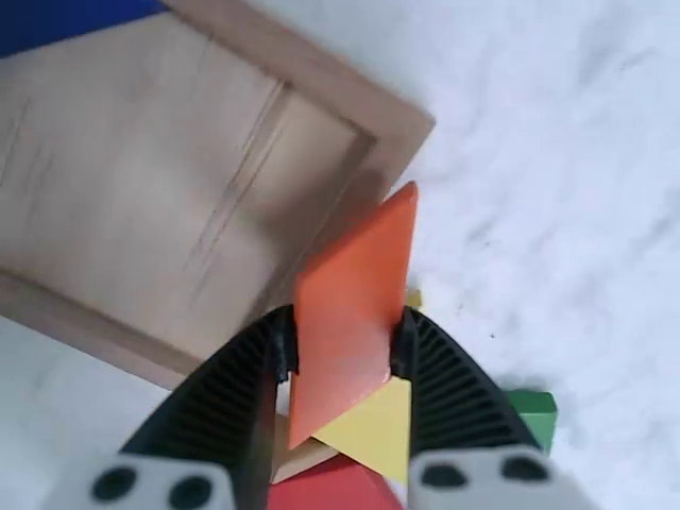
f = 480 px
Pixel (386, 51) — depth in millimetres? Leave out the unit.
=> 110
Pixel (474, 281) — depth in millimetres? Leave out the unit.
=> 139
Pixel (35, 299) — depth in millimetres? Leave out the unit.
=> 152
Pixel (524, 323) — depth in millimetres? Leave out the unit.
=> 145
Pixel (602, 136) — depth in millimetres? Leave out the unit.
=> 115
